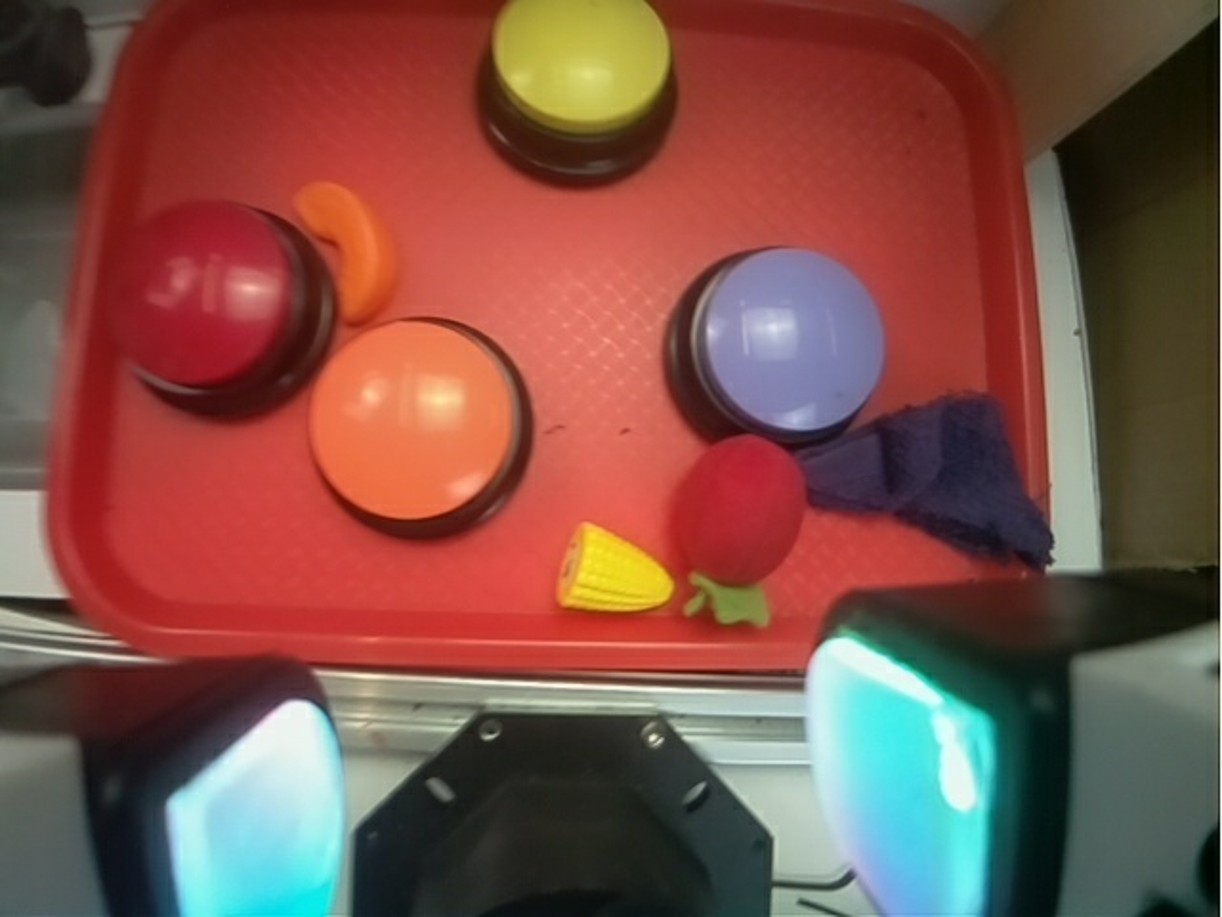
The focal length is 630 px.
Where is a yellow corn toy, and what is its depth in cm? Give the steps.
Pixel: (608, 574)
Edge pixels: (563, 564), (668, 575)
Size in the image = sqrt((668 - 563)**2 + (575 - 564)**2) = 106 px
True size ~ 4.0 cm
Distance from the camera = focal length * true size / size in the image = 630 * 4.0 / 106 = 23.8 cm
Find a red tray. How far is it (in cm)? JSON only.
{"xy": [842, 128], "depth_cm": 28.1}
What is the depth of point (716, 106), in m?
0.278
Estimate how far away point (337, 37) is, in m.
0.270
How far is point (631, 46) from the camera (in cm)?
24.1
